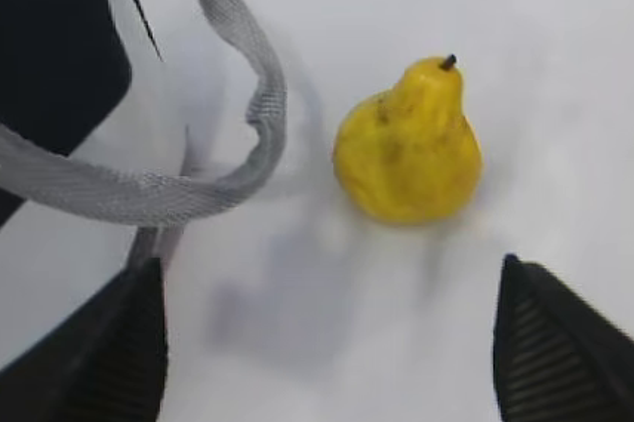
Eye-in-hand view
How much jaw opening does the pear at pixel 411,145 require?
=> The pear at pixel 411,145: about 7.0 centimetres.
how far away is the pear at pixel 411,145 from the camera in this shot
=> 33.7 centimetres, roughly.
